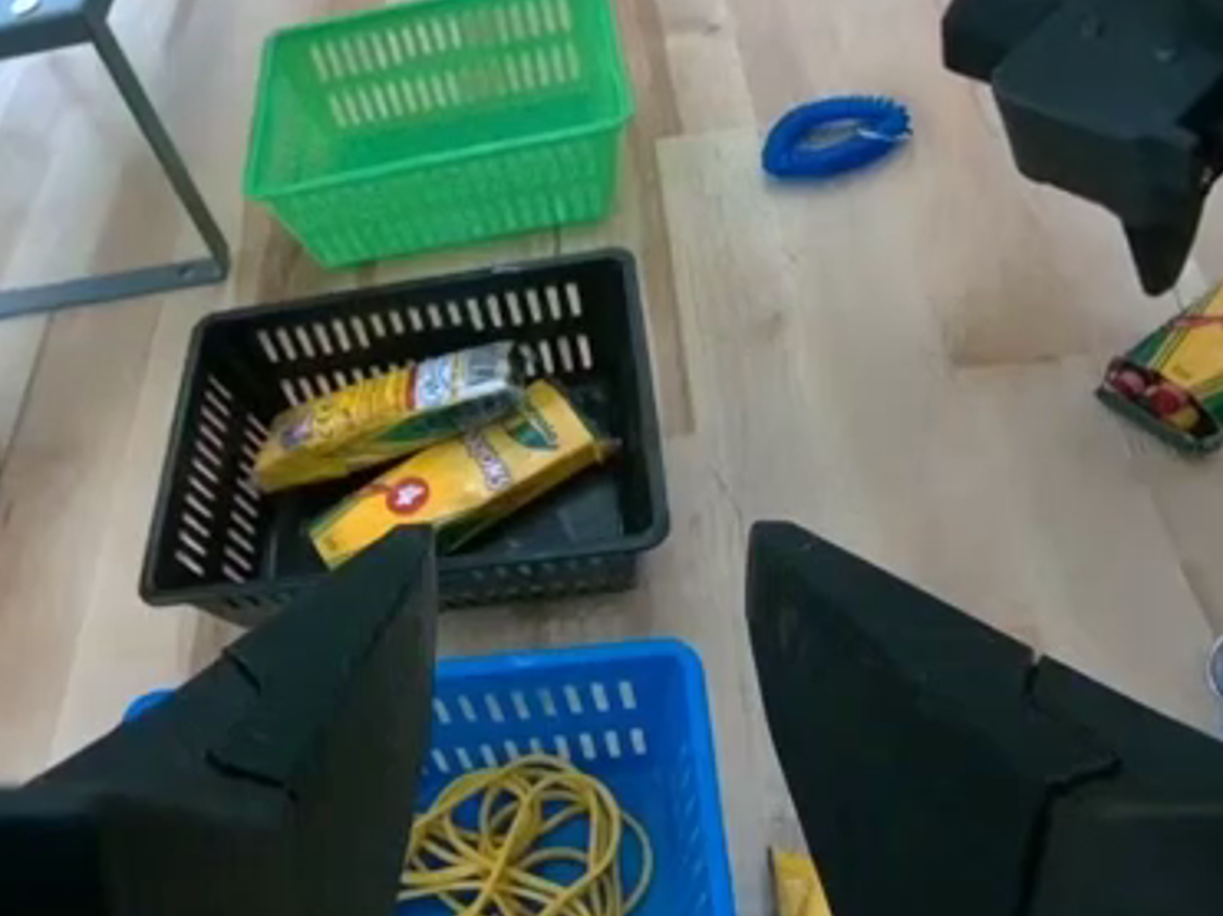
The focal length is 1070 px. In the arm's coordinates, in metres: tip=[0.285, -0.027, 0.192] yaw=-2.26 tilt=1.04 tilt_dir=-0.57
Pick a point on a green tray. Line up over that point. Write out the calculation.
Green tray: pixel (443, 103)
Going straight down, the gripper lands at: (699, 909)
Error right in the image ≈ -0.079 m
Error up in the image ≈ 0.355 m
Image right, in the arm's axes = (cos(yaw), sin(yaw)) = (cos(-2.26), sin(-2.26)) = (-0.636, -0.772)
Image up, in the arm's axes = (-sin(yaw), cos(yaw)) = (0.772, -0.636)
Move = error right · image right + error up · image up = -0.079 · (-0.636, -0.772) + 0.355 · (0.772, -0.636) = (0.324, -0.165) m
Target = tip + move = (0.285, -0.027) + (0.324, -0.165) = (0.609, -0.192) m
Length of the move = √(0.324² + (-0.165)²) = 0.364 m
Lined up already (within 0.02 m)? 0.364 ≥ 0.02, so no
